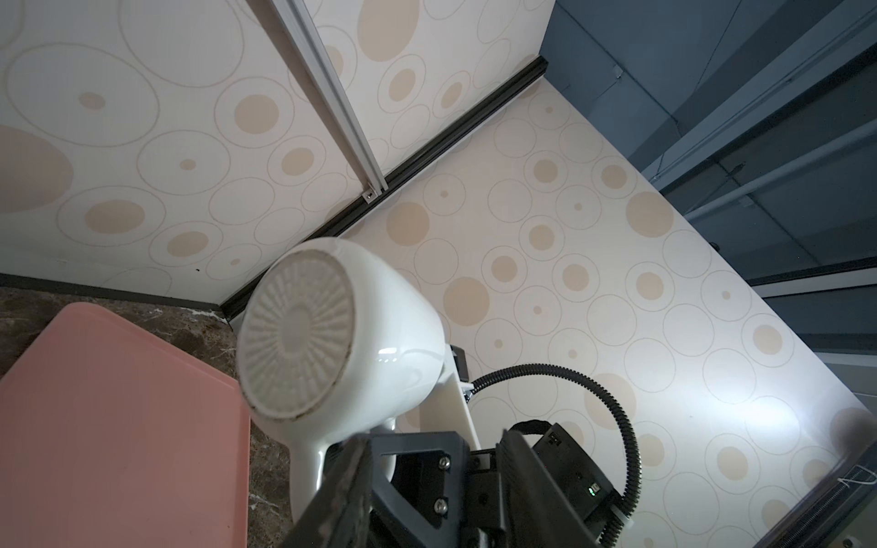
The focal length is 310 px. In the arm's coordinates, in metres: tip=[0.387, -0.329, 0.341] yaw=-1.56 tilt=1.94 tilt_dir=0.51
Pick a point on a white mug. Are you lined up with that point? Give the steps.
White mug: at (342, 334)
Where the gripper would land if lowered straight down: below the image
Offset right in the image: about -0.049 m
Offset up in the image: about 0.028 m
Image right, in the arm's axes = (cos(yaw), sin(yaw)) = (cos(-1.56), sin(-1.56)) = (0.011, -1.000)
Image up, in the arm's axes = (-sin(yaw), cos(yaw)) = (1.000, 0.011)
Move = offset right * image right + offset up * image up = -0.049 * (0.011, -1.000) + 0.028 * (1.000, 0.011) = (0.027, 0.049) m
Goal = tip + move = (0.387, -0.329) + (0.027, 0.049) = (0.414, -0.280) m
Distance to move = sqrt(0.027^2 + 0.049^2) = 0.056 m
Lined up (within 0.02 m)? 0.056 >= 0.02, so no
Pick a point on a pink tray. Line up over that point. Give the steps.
Pink tray: at (126, 421)
Where the gripper would land if lowered straight down: below the image
Offset right in the image: about -0.165 m
Offset up in the image: about 0.274 m
Image right, in the arm's axes = (cos(yaw), sin(yaw)) = (cos(-1.56), sin(-1.56)) = (0.011, -1.000)
Image up, in the arm's axes = (-sin(yaw), cos(yaw)) = (1.000, 0.011)
Move = offset right * image right + offset up * image up = -0.165 * (0.011, -1.000) + 0.274 * (1.000, 0.011) = (0.272, 0.168) m
Goal = tip + move = (0.387, -0.329) + (0.272, 0.168) = (0.659, -0.161) m
Distance to move = sqrt(0.272^2 + 0.168^2) = 0.320 m
Lined up before the move (within 0.02 m)? 0.320 >= 0.02, so no
